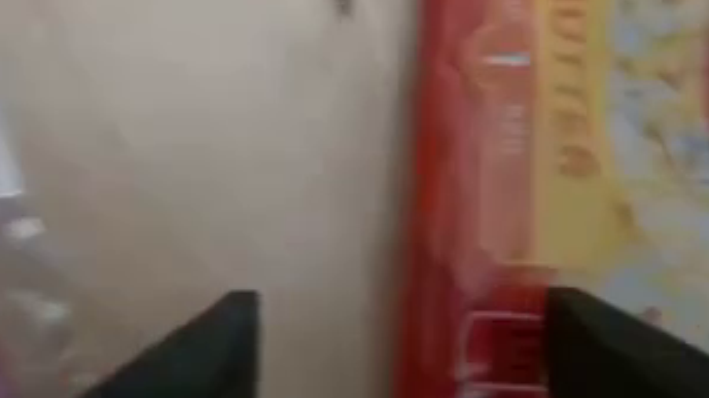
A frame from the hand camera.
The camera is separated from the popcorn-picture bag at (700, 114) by 11.8 cm.
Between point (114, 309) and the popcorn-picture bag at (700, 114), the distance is 9.2 cm.
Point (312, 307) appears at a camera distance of 11.2 cm.
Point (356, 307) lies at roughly 11.4 cm from the camera.
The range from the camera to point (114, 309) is 10.3 cm.
